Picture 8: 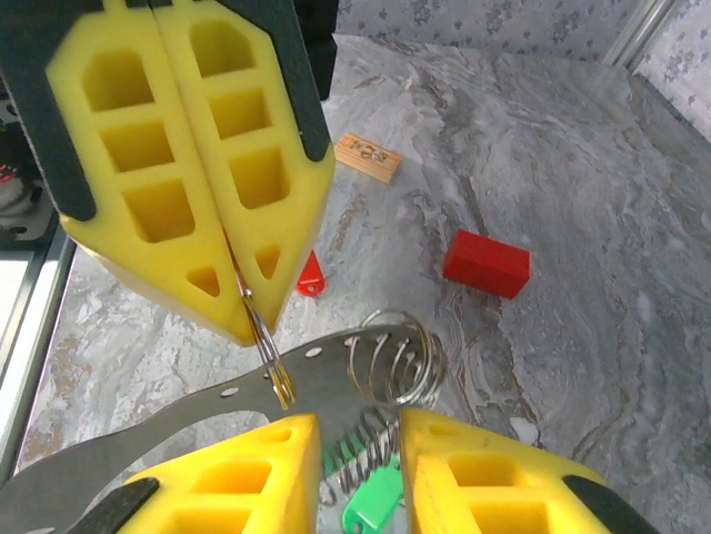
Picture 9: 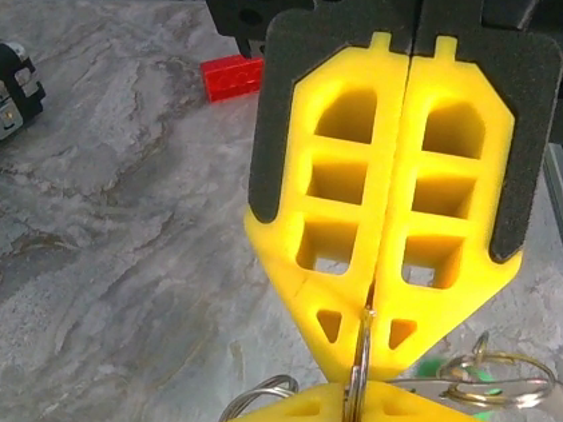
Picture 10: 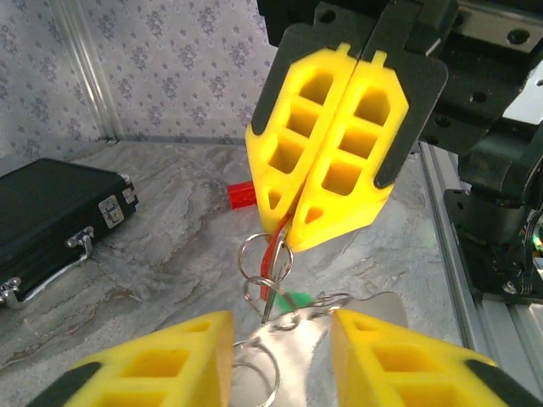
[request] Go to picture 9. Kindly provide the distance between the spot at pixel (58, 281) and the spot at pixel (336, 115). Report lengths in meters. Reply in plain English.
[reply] Roughly 0.297m in a straight line.
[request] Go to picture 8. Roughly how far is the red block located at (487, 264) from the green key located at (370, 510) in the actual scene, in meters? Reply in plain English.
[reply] roughly 0.187m
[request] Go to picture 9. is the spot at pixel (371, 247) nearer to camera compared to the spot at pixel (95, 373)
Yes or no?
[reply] Yes
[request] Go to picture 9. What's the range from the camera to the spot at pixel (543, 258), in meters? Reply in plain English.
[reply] It's roughly 0.324m from the lens.
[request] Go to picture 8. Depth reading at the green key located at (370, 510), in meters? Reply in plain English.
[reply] The camera is 0.235m from the green key located at (370, 510).
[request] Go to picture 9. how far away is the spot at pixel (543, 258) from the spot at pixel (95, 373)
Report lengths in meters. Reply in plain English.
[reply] I'd say 0.278m.
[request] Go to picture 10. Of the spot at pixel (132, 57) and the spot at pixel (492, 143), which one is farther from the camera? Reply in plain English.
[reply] I think the spot at pixel (132, 57).
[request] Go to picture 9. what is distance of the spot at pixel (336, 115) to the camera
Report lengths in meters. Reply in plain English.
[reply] I'd estimate 0.100m.
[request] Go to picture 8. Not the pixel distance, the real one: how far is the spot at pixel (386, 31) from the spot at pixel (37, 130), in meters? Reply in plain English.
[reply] Roughly 0.642m.
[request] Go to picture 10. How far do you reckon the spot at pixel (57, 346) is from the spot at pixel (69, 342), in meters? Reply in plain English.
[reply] I get 0.012m.
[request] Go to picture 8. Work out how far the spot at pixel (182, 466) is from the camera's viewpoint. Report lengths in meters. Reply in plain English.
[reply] 0.069m from the camera.
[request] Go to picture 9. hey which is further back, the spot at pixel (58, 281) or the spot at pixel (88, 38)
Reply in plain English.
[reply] The spot at pixel (88, 38) is deeper.
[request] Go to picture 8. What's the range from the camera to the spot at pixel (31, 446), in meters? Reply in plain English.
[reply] The spot at pixel (31, 446) sits about 0.227m away.
